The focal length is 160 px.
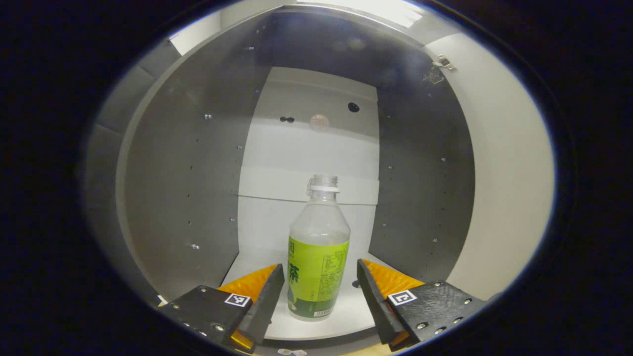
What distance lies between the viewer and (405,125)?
1.051ft

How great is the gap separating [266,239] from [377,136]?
45.2 centimetres

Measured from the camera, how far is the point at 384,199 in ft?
1.266

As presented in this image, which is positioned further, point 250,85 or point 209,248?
point 250,85

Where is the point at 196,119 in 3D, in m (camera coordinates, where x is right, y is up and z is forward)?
(-0.124, 0.071, 0.116)

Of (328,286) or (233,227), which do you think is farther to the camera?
(233,227)

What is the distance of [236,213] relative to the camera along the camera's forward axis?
1.051 ft

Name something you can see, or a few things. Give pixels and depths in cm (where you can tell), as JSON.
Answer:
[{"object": "white cabinet shelf", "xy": [345, 311]}, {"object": "white back panel", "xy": [316, 148], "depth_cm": 38.7}, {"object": "clear bottle", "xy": [318, 257]}]

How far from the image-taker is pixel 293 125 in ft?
1.240

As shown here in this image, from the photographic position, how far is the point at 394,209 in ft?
1.124

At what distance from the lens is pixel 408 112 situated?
1.000 feet

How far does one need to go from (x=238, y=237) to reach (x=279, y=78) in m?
0.523

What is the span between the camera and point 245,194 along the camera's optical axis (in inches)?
13.24

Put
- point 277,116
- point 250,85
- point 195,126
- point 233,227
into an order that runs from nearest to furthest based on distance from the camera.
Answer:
point 195,126 → point 250,85 → point 233,227 → point 277,116

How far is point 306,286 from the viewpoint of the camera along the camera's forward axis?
12.3cm

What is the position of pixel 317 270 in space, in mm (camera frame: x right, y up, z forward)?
(1, -97, 124)

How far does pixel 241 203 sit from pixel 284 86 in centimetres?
38.7

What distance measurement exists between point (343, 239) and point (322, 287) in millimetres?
65
